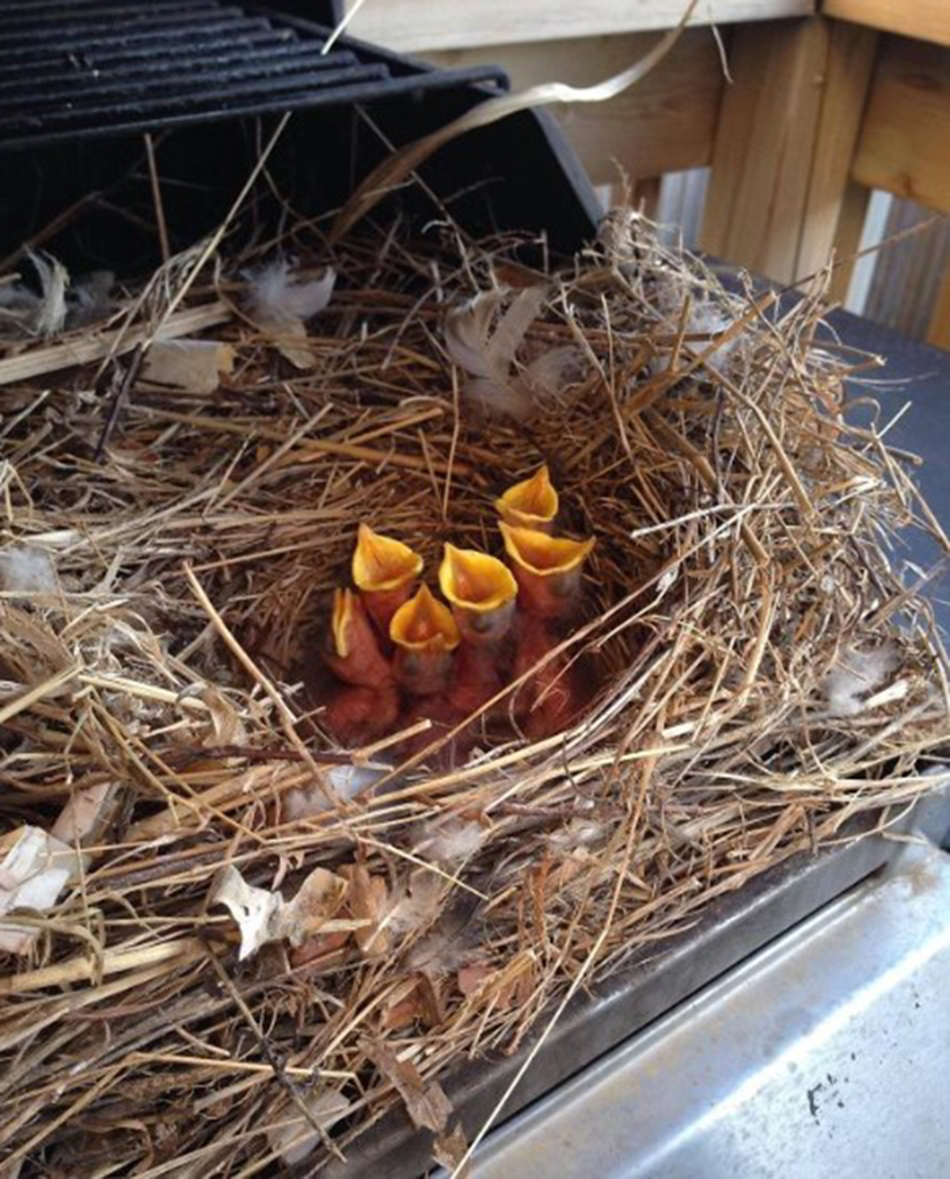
Need depth of the white feather near x=493, y=350 from the camera.
A) 67.9 cm B) 152.3 cm C) 101.7 cm D) 228.2 cm
A) 67.9 cm
In the actual world, the dried leaf near x=280, y=912 is how far from the spot at x=810, y=57?
A) 193.0 cm B) 37.7 cm C) 111.9 cm D) 64.9 cm
D) 64.9 cm
Which of these is closer to the viewer: the spot at x=809, y=548 or the dried leaf near x=280, y=912?
A) the spot at x=809, y=548 B) the dried leaf near x=280, y=912
B) the dried leaf near x=280, y=912
Measure the straight-line distance from the spot at x=363, y=820 to the white feather near x=493, y=350.
A) 22.8 cm B) 41.7 cm C) 6.9 cm D) 12.5 cm
A) 22.8 cm
Which is at less depth: the spot at x=363, y=820 or the spot at x=198, y=460?
A) the spot at x=198, y=460 B) the spot at x=363, y=820
B) the spot at x=363, y=820
what is distance of the spot at x=810, y=57 to the camera
A) 98.0 cm B) 210.9 cm C) 45.5 cm
A) 98.0 cm
